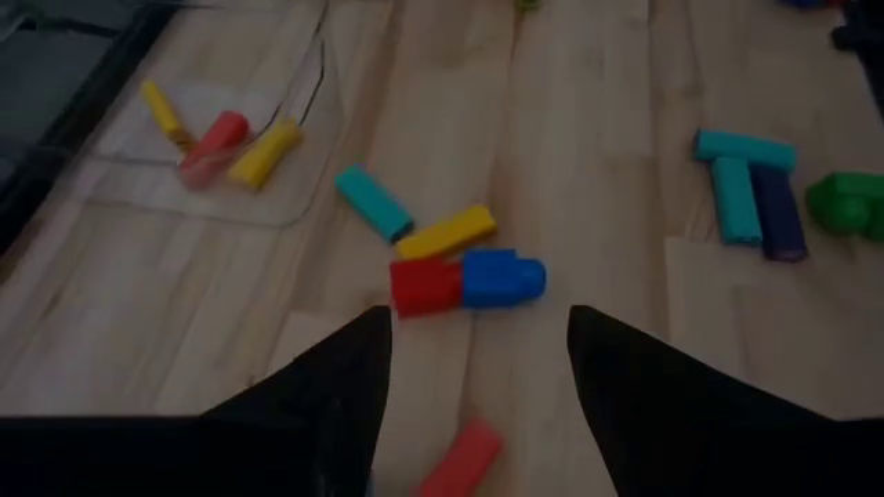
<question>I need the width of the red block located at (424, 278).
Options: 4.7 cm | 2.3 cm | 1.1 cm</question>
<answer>4.7 cm</answer>
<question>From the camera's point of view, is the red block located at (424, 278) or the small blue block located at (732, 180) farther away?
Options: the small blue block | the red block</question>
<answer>the small blue block</answer>
